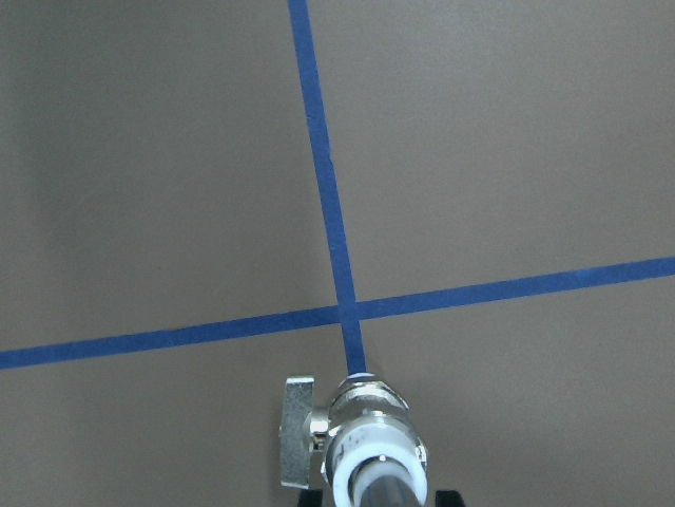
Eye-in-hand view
Camera-to-point (70, 173) range? Tell me briefly. Answer: Its depth is about 26.7 centimeters.
What's the z-distance of point (264, 203) from the camera? Tell me briefly. Answer: Its depth is about 26.3 centimeters.
Along the viewing direction, how far away is point (244, 333)? Tell me briefly. Answer: It's roughly 26.6 centimeters from the lens.
